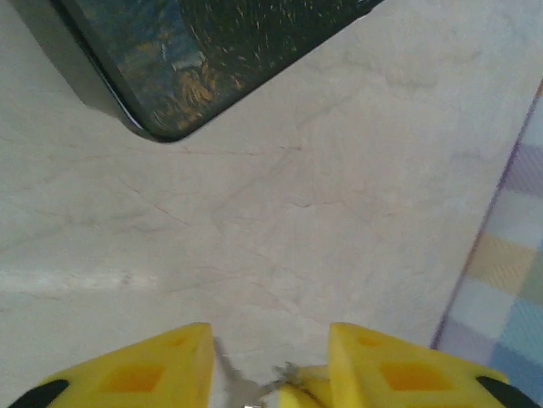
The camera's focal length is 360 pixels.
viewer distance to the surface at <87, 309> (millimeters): 216
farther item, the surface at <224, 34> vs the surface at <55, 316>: surface at <55, 316>
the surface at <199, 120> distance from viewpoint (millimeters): 130
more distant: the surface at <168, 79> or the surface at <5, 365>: surface at <5, 365>
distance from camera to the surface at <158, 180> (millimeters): 219
